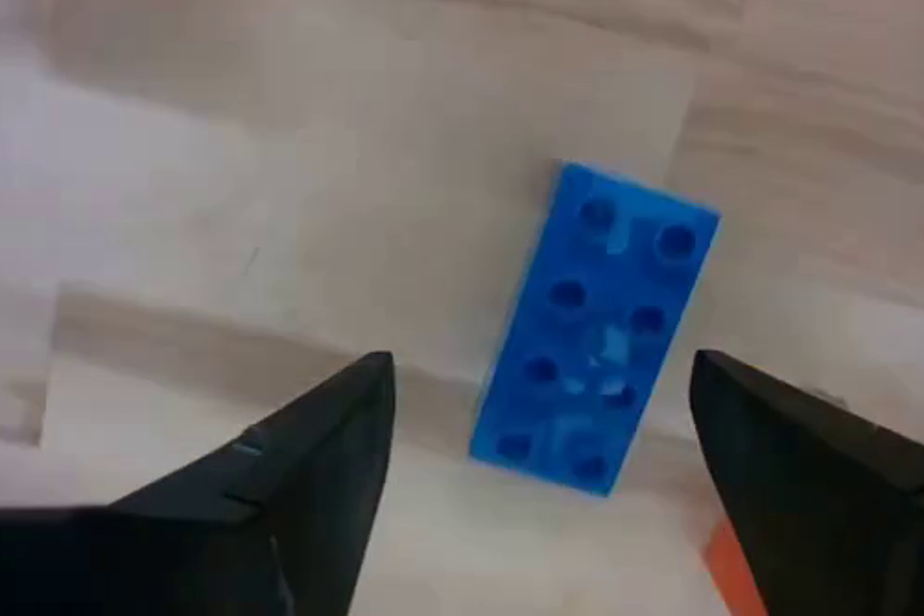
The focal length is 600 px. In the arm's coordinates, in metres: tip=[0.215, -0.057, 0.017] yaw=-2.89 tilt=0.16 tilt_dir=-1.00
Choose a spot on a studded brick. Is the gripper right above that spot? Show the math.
Studded brick: pixel (596, 329)
Going straight down, the gripper lands at: (557, 365)
Gap right in the image: about 0.007 m
Gap up in the image: about 0.007 m
Image right, in the arm's axes = (cos(yaw), sin(yaw)) = (cos(-2.89), sin(-2.89)) = (-0.969, -0.249)
Image up, in the arm's axes = (-sin(yaw), cos(yaw)) = (0.249, -0.969)
Move = gap right * image right + gap up * image up = 0.007 * (-0.969, -0.249) + 0.007 * (0.249, -0.969) = (-0.005, -0.009) m
Target = tip + move = (0.215, -0.057) + (-0.005, -0.009) = (0.210, -0.066) m
Distance to move = sqrt((-0.005)^2 + (-0.009)^2) = 0.010 m
Lined up (within 0.02 m)? 0.010 < 0.02, so yes
